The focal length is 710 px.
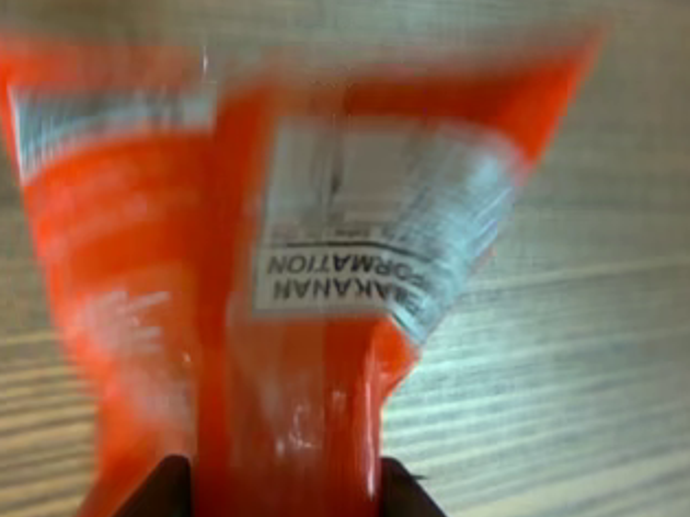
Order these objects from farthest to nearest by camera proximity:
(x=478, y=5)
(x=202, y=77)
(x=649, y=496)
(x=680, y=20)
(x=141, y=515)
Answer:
(x=649, y=496)
(x=680, y=20)
(x=478, y=5)
(x=202, y=77)
(x=141, y=515)

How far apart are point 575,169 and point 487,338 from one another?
6.6 cm

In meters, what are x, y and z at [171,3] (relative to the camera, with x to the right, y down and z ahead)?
(-0.041, -0.060, 0.163)

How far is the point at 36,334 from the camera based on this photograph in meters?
0.182

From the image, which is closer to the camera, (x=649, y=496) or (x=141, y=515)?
(x=141, y=515)

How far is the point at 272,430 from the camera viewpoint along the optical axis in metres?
0.084

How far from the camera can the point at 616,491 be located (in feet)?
1.128

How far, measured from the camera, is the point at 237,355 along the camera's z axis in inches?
3.48

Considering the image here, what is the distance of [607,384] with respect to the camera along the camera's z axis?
304 mm

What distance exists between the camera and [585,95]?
0.761ft

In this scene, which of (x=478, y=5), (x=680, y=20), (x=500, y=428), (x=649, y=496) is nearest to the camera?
(x=478, y=5)

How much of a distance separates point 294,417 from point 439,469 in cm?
20.9

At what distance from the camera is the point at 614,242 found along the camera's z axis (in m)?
0.268

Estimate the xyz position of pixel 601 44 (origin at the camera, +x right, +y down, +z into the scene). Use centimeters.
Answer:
(7.9, -6.7, 22.6)

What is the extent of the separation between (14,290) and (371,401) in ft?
0.405

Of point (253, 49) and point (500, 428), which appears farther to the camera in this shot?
point (500, 428)

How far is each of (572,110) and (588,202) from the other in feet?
0.121

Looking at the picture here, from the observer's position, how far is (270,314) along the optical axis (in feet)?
0.299

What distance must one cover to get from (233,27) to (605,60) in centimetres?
12.4

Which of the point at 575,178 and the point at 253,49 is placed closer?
the point at 253,49

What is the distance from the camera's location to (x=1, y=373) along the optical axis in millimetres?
182

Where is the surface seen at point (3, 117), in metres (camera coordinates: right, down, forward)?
(-0.079, -0.032, 0.155)
